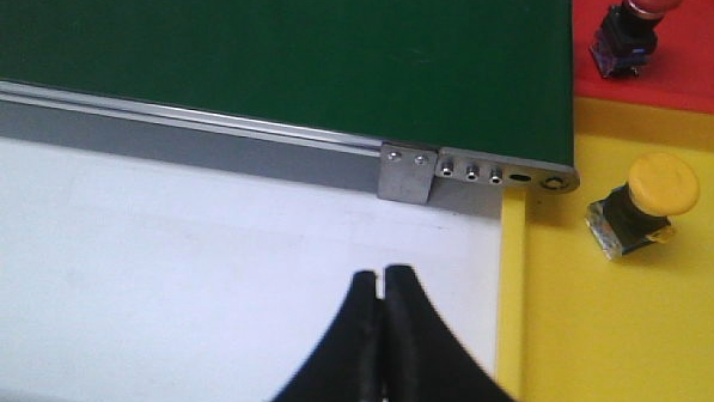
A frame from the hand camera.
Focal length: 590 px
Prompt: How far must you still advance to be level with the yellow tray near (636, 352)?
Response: 7.5 inches.

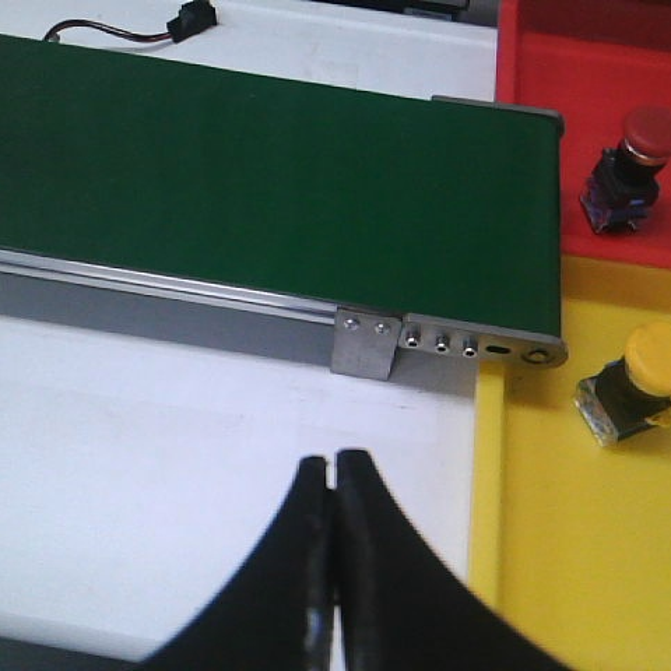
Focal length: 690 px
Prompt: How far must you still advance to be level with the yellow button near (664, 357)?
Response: 7.9 inches.

